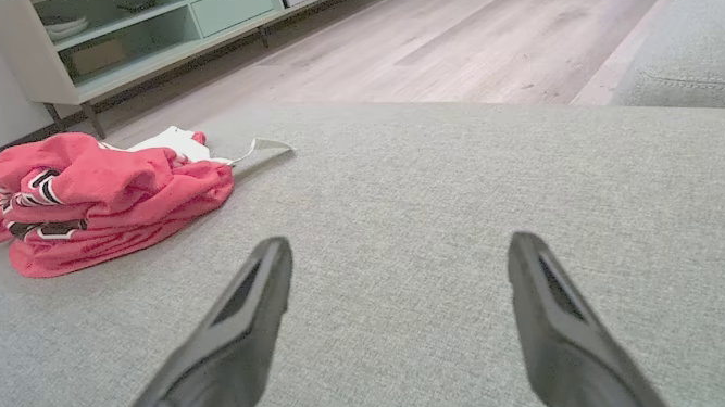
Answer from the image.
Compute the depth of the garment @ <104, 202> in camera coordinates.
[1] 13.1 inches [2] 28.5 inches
[1] 13.1 inches
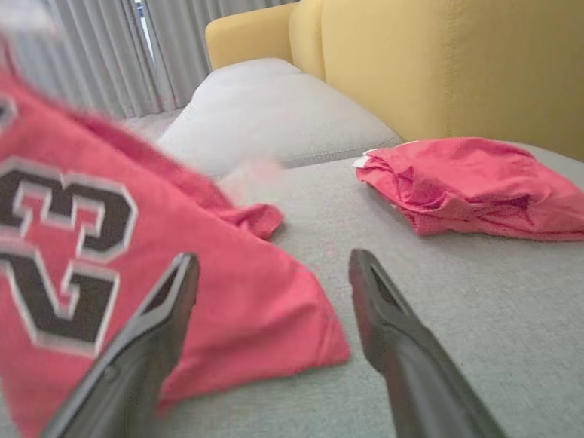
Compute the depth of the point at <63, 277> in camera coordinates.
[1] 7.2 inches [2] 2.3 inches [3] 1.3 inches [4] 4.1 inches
[1] 7.2 inches
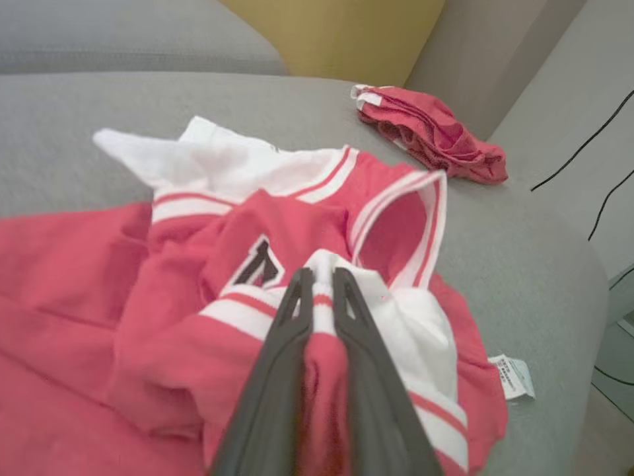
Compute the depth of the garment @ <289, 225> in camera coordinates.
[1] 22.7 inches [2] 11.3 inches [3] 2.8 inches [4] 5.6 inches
[4] 5.6 inches
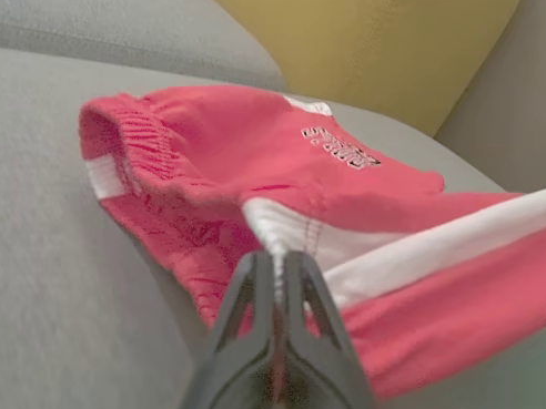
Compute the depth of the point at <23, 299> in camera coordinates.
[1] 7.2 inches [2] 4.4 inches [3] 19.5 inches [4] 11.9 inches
[1] 7.2 inches
